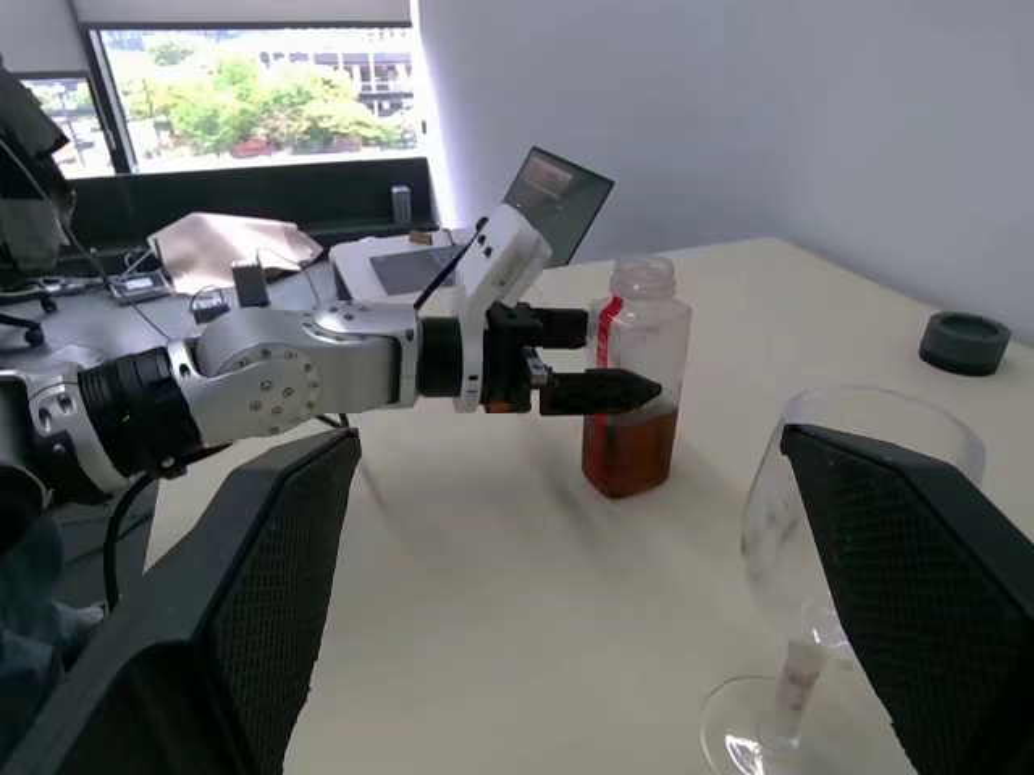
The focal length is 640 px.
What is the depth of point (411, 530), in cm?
39.1
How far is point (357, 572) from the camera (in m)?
0.363
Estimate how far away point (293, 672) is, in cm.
7.4
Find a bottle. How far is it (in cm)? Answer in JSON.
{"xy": [637, 326], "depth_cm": 35.4}
